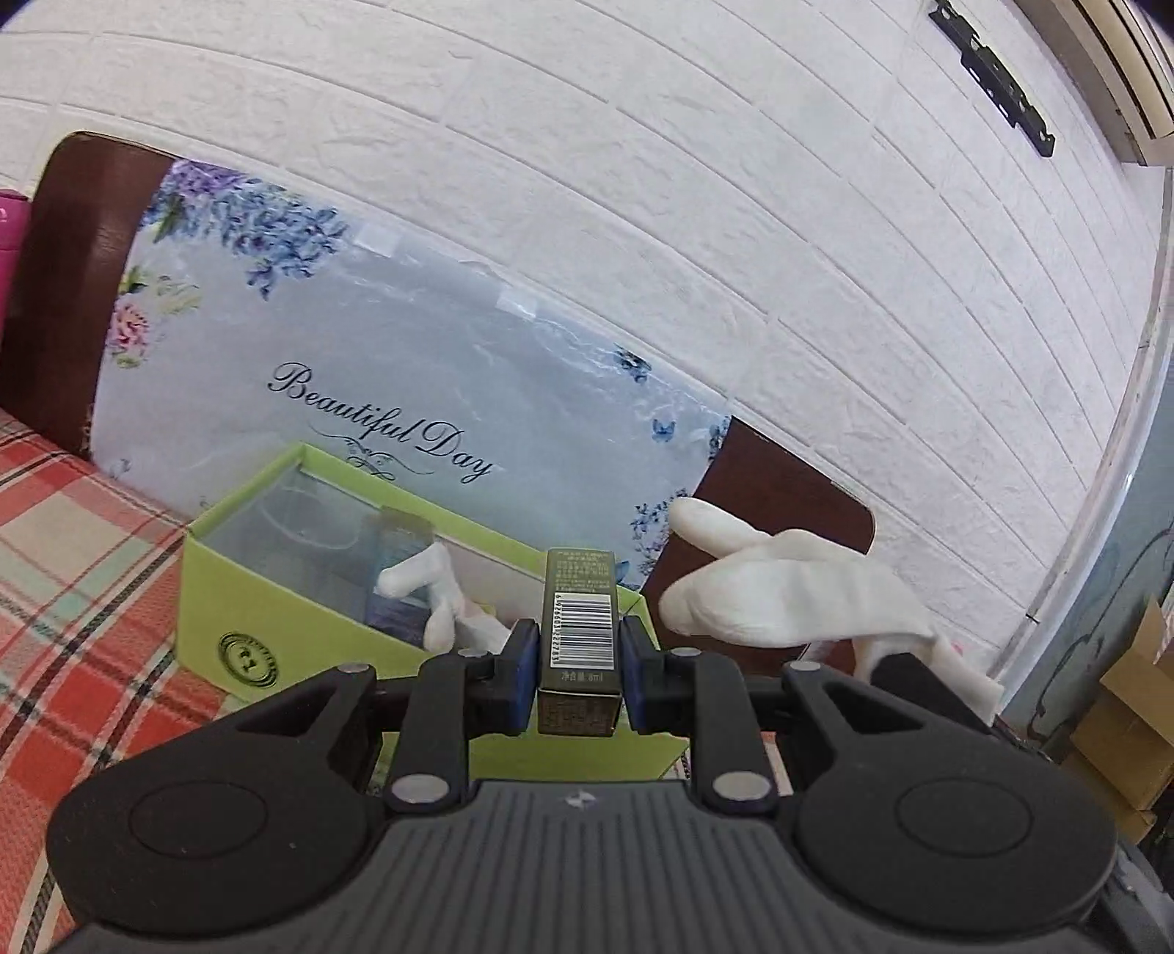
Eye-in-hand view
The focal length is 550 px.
Question: Which edge should a side-to-side scan start from, right or left, if the barcode label located at x=580, y=627 is meant to come ahead of the white glove located at x=797, y=588?
Answer: Left.

Question: If paper is unrolled rightward across the image from beyond both, which of the white glove located at x=797, y=588 or the barcode label located at x=580, y=627 vanishes under it second?
Answer: The white glove.

Question: Suppose someone pokes the lime-green cardboard box located at x=254, y=637 so it slides right in the picture; does it go toward the centre or away from the centre of the frame?
Answer: Toward the centre.

